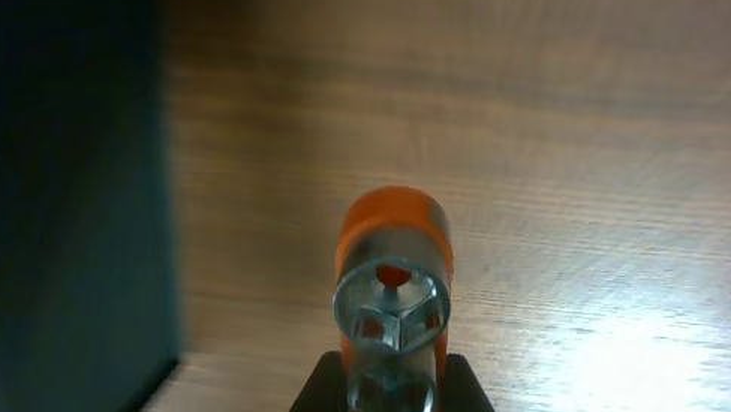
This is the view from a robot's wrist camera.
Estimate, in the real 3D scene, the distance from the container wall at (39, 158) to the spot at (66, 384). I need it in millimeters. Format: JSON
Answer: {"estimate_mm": 64}
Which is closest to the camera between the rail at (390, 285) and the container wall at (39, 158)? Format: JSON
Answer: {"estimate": "rail"}
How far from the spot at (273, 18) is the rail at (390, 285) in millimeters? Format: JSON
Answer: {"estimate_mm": 121}
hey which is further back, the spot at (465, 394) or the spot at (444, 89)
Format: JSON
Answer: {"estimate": "spot at (444, 89)"}
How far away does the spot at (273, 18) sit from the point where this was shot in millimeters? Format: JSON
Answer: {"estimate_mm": 163}
